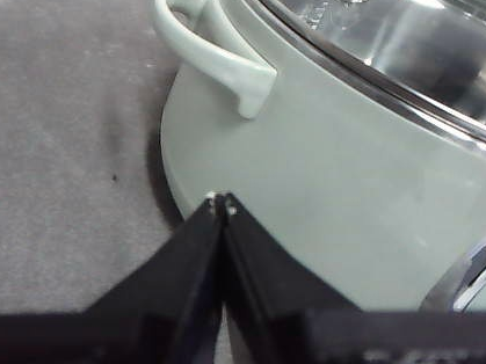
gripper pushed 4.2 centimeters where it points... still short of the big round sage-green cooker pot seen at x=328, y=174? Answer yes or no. Yes.
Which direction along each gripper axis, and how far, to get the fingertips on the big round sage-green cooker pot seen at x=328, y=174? Go 0.040 meters to the right, 0.021 meters down and 0.060 meters forward.
